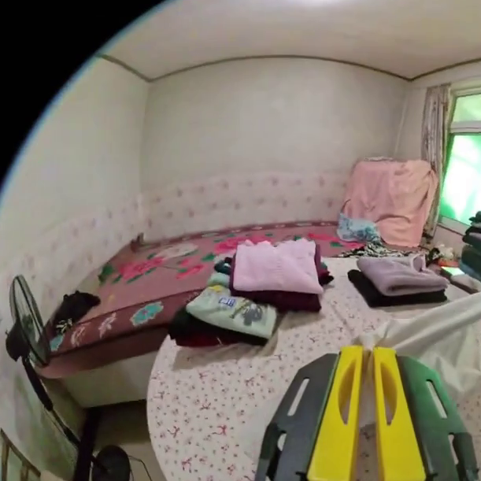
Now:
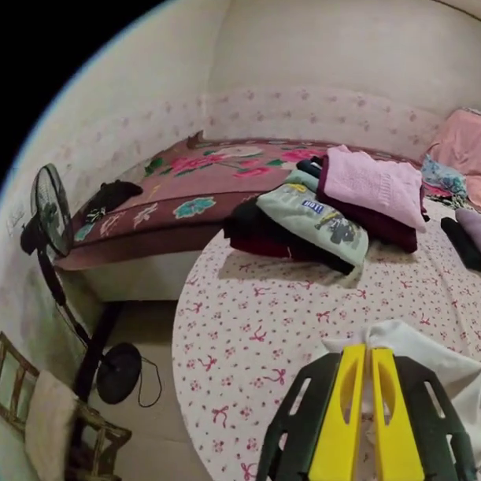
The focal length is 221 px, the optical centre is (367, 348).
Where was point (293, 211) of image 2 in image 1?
[212, 310]
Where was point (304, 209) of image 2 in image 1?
[220, 306]
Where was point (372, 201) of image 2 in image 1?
[271, 284]
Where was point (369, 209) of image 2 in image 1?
[270, 290]
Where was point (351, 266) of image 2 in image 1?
[265, 339]
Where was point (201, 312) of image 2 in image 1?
[164, 398]
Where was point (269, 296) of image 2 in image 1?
[210, 376]
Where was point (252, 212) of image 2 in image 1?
[184, 317]
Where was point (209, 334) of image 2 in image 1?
[172, 412]
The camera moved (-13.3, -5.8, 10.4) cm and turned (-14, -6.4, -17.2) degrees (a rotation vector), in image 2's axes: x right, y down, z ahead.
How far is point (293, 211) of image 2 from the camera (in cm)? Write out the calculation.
Match in image 1: (212, 310)
Lens distortion: too large to triangulate
Estimated depth ~ 33.9 cm
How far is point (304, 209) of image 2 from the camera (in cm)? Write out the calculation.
Match in image 1: (220, 306)
Lens distortion: too large to triangulate
Estimated depth ~ 34.8 cm
